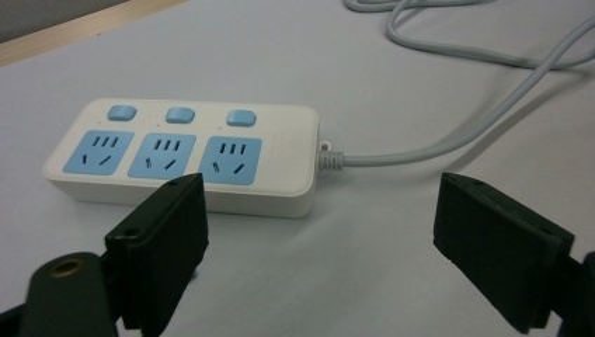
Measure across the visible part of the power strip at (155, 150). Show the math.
Actual span: about 16.6 cm
Edges: (60, 143), (316, 163)
Span in the image = sqrt((316 - 60)^2 + (163 - 143)^2) = 257 px
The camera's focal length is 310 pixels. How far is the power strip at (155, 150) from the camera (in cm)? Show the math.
Depth = focal length * actual span / span in the image = 310 * 16.6 / 257 = 20.0 cm
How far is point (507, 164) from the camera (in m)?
0.208
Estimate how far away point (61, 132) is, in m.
0.241
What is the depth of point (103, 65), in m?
0.290
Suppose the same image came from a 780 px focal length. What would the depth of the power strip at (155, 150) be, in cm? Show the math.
Depth = focal length * actual span / span in the image = 780 * 16.6 / 257 = 50.4 cm
